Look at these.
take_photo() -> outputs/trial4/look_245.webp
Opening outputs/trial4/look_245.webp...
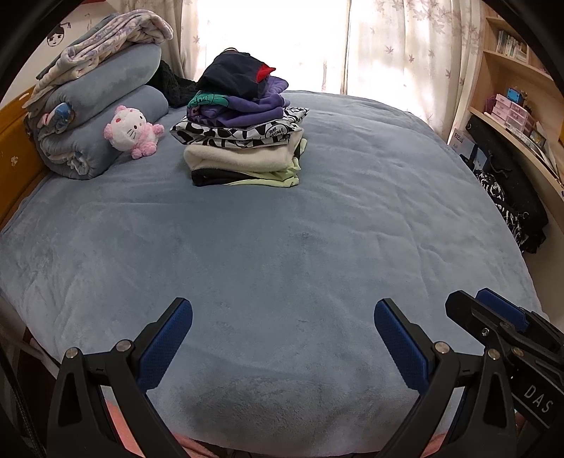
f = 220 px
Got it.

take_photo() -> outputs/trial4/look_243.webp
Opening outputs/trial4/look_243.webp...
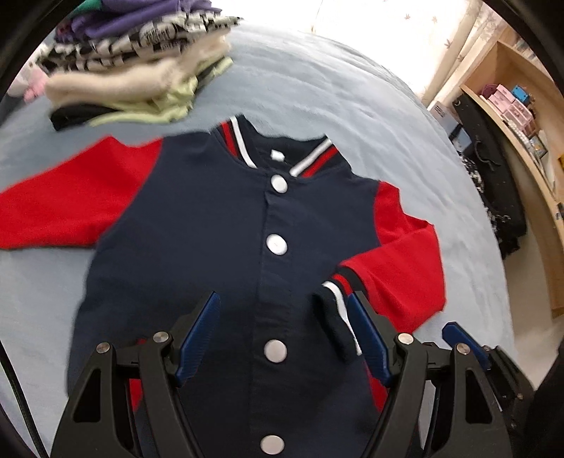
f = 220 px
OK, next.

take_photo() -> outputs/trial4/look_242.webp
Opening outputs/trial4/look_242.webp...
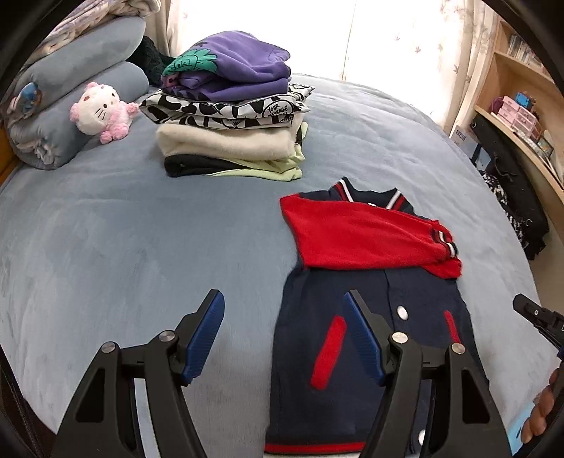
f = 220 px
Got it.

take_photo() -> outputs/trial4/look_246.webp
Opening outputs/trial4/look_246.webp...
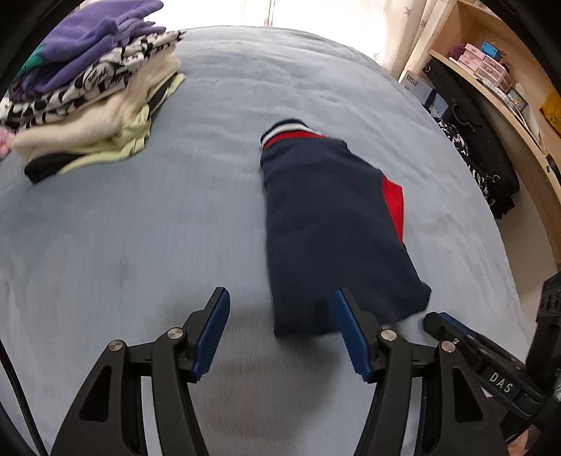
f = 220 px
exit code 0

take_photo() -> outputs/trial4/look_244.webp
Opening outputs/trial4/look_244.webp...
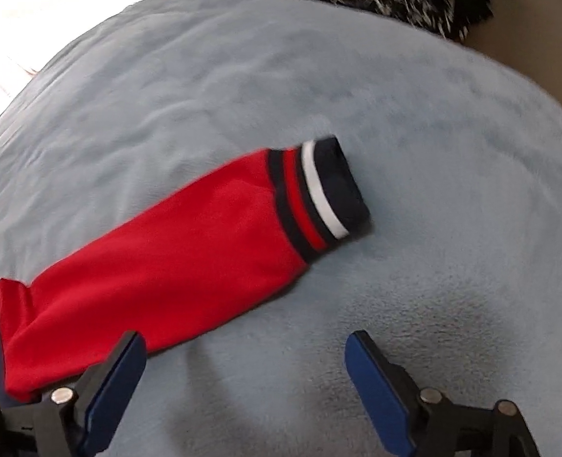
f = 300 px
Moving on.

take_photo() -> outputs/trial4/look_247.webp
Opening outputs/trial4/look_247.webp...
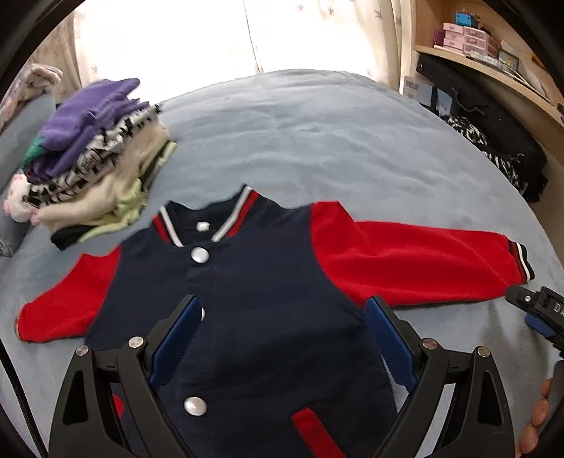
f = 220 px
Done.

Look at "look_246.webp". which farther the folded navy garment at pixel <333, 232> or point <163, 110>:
point <163, 110>
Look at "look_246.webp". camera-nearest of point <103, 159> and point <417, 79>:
point <103, 159>
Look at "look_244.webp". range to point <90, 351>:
14.6 cm
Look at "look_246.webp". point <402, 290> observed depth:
15.5 cm
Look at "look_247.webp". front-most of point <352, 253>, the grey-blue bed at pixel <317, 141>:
point <352, 253>
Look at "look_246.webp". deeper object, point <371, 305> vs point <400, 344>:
point <371, 305>
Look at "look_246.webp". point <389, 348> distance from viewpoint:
6.7 cm
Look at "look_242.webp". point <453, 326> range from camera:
22.0 cm
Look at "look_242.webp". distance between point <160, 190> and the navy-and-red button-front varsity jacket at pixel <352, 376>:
39.7 cm
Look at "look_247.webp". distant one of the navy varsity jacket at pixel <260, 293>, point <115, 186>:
point <115, 186>
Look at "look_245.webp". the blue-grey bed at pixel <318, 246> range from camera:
38.3 cm
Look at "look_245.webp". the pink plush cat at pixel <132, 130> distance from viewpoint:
52.7 cm
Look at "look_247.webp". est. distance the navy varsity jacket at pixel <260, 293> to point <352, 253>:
9.5 cm
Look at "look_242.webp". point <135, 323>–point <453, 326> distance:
41.8 cm
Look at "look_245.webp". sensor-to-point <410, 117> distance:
94.4 cm
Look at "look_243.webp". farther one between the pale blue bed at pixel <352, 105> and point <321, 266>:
the pale blue bed at pixel <352, 105>
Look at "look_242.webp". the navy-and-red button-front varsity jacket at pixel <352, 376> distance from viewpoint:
18.2 cm
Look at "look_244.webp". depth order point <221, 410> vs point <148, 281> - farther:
point <148, 281>
